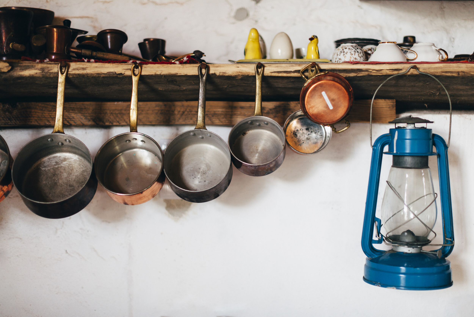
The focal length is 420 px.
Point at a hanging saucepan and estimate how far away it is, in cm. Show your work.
Location: (55, 169)
Opposite edges: (52, 217), (60, 63)
Size in pixels = sqrt((60 - 52)^2 + (217 - 63)^2) = 154 px
Actual size: about 28.4 cm
Distance = focal length * actual size / size in pixels = 420 * 28.4 / 154 = 77.5 cm
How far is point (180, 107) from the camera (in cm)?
81.2
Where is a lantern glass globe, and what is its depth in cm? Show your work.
Location: (409, 206)
Opposite edges: (407, 244), (409, 168)
Size in pixels = sqrt((409 - 407)^2 + (244 - 168)^2) = 76 px
Actual size: about 12.8 cm
Distance = focal length * actual size / size in pixels = 420 * 12.8 / 76 = 70.7 cm
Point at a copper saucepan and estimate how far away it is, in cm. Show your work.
Location: (131, 161)
Opposite edges: (129, 203), (134, 65)
Size in pixels = sqrt((134 - 129)^2 + (203 - 65)^2) = 138 px
Actual size: about 26.0 cm
Distance = focal length * actual size / size in pixels = 420 * 26.0 / 138 = 79.1 cm
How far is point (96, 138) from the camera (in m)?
0.841
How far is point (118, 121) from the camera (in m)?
0.816
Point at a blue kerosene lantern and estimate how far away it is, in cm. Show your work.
Location: (409, 211)
Opposite edges: (407, 71), (407, 287)
Size in pixels = 287 - 71 = 216 px
Actual size: about 36.3 cm
Distance = focal length * actual size / size in pixels = 420 * 36.3 / 216 = 70.6 cm
